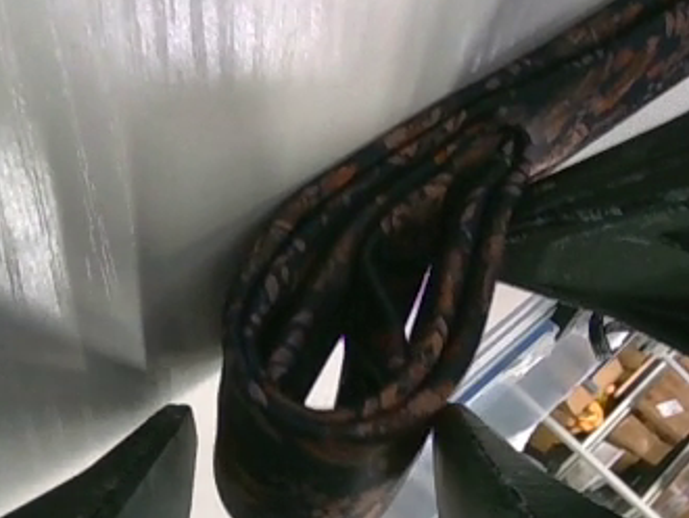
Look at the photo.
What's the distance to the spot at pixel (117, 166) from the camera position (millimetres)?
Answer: 95 mm
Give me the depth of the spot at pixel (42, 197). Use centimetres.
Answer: 8.9 cm
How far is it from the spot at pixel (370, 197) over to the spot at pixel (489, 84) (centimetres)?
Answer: 3.7 cm
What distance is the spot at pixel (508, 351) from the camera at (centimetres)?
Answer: 41.1 cm
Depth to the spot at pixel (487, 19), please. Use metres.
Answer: 0.141 m
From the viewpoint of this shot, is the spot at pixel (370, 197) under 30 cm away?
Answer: yep
